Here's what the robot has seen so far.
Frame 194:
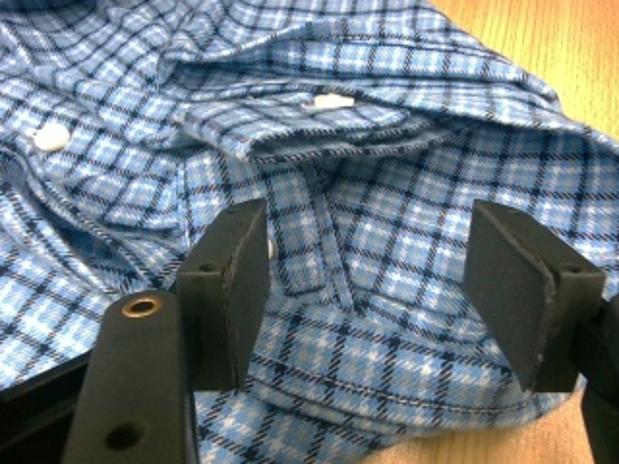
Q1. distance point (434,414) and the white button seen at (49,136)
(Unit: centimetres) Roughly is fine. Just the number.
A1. 14

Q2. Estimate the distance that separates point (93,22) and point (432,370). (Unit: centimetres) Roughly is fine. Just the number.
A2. 18

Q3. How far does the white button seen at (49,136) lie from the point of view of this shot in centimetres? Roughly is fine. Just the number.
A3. 14

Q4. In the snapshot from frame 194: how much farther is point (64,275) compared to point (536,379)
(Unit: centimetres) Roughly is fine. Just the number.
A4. 4

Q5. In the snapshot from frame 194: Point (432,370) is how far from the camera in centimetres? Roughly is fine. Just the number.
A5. 10

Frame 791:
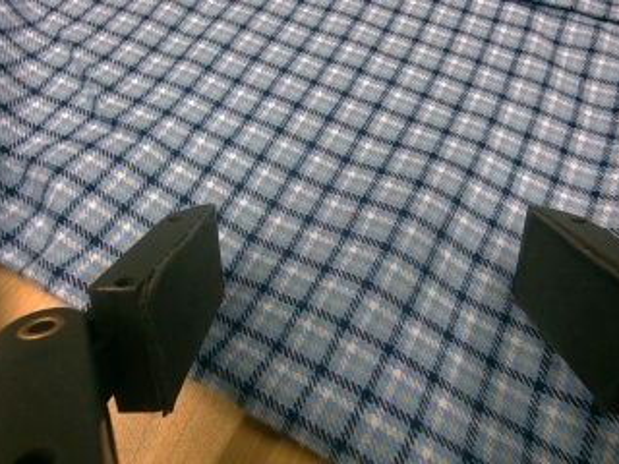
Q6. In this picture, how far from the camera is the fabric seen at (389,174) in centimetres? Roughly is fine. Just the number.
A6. 16

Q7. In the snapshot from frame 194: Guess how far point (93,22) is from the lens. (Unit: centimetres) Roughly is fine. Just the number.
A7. 17

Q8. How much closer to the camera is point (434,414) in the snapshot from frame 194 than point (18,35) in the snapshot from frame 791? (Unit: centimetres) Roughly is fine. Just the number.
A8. 10

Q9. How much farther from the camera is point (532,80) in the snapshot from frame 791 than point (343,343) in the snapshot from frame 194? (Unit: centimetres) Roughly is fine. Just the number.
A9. 7

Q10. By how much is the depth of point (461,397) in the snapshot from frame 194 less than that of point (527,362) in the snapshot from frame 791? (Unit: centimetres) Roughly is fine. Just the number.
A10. 4

